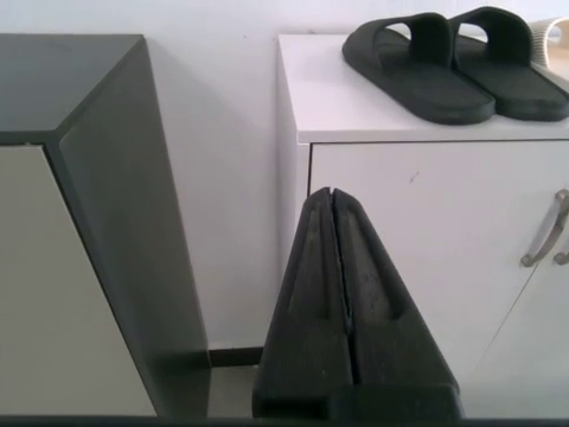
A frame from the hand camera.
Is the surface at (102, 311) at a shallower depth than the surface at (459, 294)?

yes

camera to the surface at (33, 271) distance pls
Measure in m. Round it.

0.37

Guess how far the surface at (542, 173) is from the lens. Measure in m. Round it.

0.38

